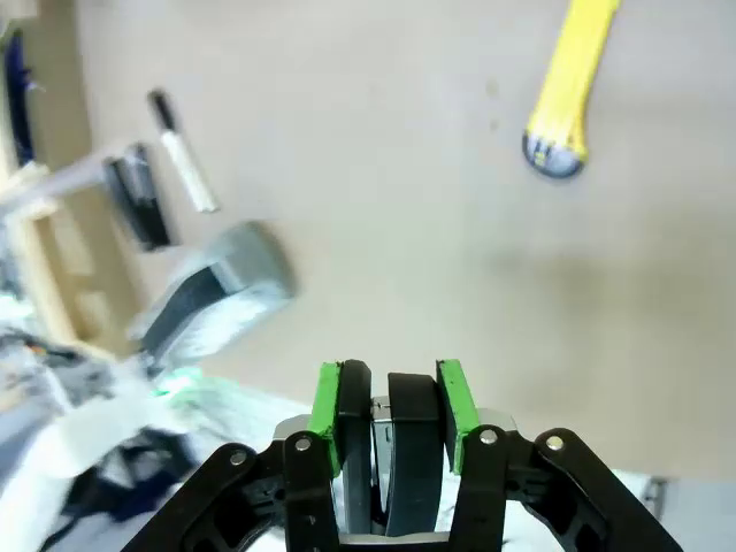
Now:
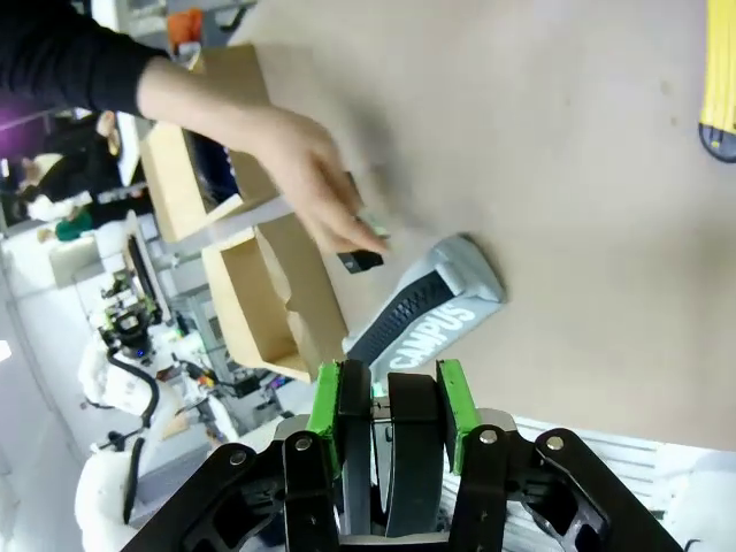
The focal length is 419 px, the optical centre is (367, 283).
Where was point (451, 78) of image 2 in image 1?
[258, 53]
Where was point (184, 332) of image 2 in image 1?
[18, 297]
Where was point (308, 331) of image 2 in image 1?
[112, 312]
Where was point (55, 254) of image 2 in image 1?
out of view
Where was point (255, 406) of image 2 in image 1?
[87, 376]
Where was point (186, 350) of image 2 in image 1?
[20, 316]
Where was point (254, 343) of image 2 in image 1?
[68, 318]
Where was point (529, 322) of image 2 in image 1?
[320, 320]
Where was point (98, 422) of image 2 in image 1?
out of view
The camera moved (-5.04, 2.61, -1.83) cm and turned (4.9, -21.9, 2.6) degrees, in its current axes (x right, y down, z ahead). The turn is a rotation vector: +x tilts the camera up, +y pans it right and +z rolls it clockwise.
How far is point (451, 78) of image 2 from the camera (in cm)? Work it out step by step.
Match in image 1: (258, 53)
Lens distortion: too large to triangulate
Estimated depth ≈ 33.4 cm
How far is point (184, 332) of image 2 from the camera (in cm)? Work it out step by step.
Match in image 1: (18, 297)
Lens distortion: too large to triangulate
Estimated depth ≈ 250.5 cm
